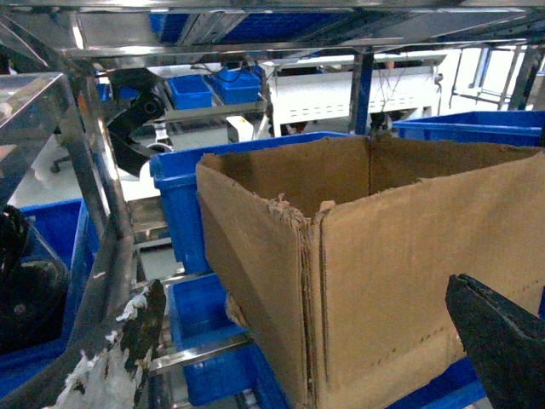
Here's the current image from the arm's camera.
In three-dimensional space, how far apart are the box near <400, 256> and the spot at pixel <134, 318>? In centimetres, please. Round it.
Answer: approximately 22 centimetres
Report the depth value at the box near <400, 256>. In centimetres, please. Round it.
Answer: approximately 26 centimetres
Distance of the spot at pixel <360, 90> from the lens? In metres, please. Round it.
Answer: approximately 0.90 metres
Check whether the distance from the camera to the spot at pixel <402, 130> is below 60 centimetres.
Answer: no
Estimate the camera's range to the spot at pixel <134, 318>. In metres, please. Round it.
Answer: approximately 0.08 metres
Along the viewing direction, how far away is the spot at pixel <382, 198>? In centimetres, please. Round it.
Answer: approximately 24 centimetres
